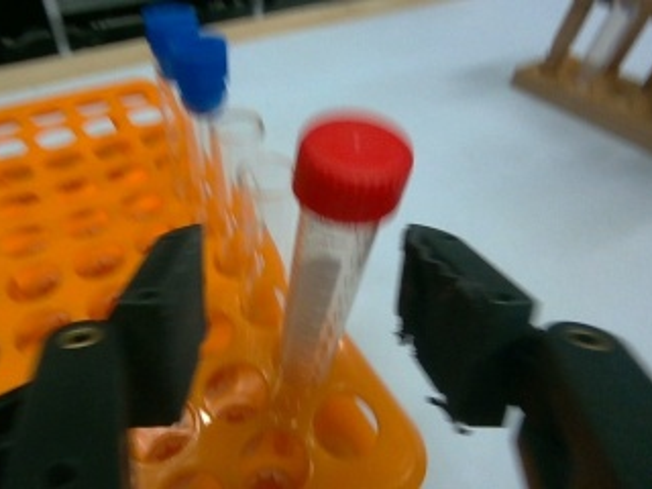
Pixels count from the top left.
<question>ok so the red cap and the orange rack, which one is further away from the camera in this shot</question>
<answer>The orange rack</answer>
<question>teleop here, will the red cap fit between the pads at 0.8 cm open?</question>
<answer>No</answer>
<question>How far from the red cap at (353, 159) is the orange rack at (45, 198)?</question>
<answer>Around 15.2 cm</answer>
